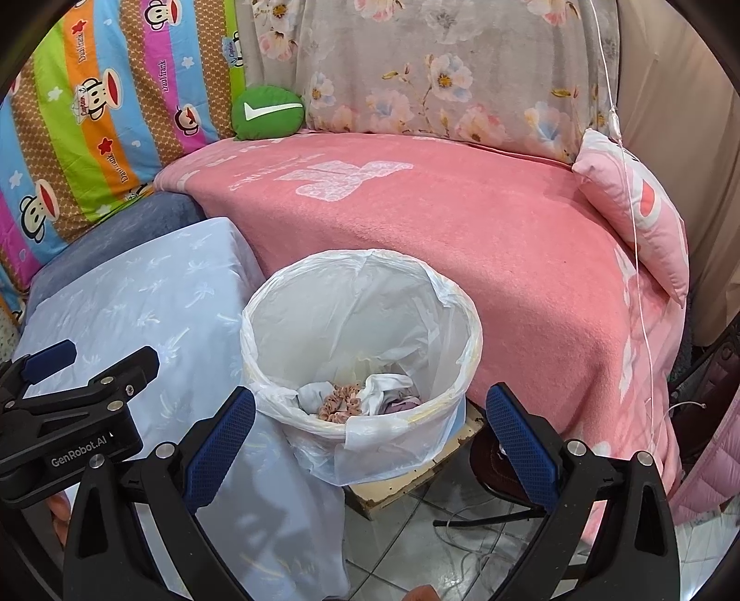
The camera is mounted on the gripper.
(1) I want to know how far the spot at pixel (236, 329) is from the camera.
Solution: 29.3 cm from the camera.
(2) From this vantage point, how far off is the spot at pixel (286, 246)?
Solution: Close to 50.1 cm.
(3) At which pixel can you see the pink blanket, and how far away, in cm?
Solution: (463, 241), 34.7 cm
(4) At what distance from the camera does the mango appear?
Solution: I don't see the mango anywhere in the frame.
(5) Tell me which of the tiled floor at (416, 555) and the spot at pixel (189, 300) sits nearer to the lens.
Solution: The spot at pixel (189, 300), it seems.
